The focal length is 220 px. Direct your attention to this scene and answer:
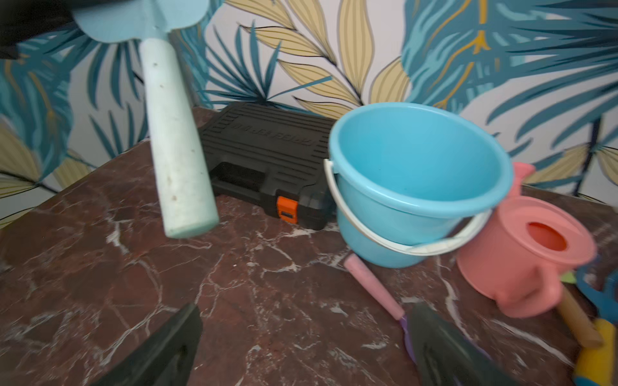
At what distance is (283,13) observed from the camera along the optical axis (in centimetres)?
51.2

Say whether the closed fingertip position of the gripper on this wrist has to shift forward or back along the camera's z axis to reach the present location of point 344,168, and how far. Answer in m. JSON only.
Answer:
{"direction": "forward", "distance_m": 0.156}

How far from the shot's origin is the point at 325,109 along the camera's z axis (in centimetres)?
61.1

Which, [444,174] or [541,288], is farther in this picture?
[444,174]

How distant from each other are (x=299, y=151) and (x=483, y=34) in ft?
1.290

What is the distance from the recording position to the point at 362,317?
31.5cm

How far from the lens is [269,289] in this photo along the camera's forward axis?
13.55 inches

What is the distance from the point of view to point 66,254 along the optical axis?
38.9 centimetres

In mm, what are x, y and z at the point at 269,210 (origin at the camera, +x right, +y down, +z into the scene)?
(-65, 35, 411)

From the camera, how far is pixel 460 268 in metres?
0.355

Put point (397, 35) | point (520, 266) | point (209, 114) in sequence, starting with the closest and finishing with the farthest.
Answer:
point (520, 266) → point (397, 35) → point (209, 114)

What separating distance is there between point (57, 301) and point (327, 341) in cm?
41.6

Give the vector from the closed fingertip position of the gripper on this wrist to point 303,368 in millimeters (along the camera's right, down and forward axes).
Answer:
(-1, 162, 182)

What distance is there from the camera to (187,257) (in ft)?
1.254

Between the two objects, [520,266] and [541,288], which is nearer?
[541,288]

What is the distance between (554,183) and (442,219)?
487mm

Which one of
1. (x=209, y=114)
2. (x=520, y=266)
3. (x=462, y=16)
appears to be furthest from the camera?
(x=209, y=114)

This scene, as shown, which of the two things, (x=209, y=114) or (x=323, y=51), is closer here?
(x=323, y=51)

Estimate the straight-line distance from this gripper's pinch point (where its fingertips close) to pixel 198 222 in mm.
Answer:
64

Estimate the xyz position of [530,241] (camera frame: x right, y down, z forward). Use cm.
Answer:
(27.1, 5.7, 25.8)

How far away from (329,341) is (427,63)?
0.522m

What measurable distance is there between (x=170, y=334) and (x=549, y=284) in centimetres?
36.3

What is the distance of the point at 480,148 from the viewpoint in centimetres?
29.3

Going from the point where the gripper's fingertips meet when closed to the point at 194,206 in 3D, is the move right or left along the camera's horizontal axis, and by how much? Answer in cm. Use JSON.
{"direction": "left", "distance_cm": 5.4}

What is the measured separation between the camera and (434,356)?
0.259ft

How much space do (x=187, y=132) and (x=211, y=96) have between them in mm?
752

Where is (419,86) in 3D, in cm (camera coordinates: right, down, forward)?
(26.0, -21.8, 48.6)
